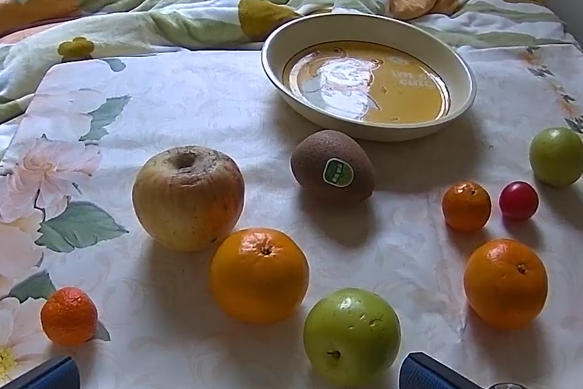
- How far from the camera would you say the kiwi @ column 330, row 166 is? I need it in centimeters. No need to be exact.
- ~33 cm
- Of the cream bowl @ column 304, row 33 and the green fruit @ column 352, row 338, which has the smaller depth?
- the green fruit
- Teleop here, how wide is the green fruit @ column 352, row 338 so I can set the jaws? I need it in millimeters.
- ~52 mm
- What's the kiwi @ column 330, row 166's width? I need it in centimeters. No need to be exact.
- ~6 cm
